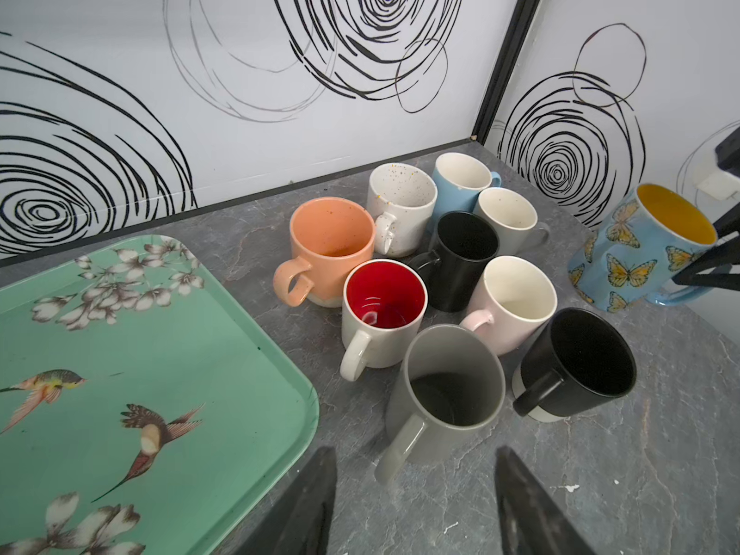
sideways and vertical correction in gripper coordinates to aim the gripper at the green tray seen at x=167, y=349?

24.1 cm left and 10.4 cm down.

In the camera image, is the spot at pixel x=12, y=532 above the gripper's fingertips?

Nope.

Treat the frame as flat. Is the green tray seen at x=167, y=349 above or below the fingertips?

Above.

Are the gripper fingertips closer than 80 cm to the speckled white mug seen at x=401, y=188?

Yep.

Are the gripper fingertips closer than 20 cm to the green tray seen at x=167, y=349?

Nope.

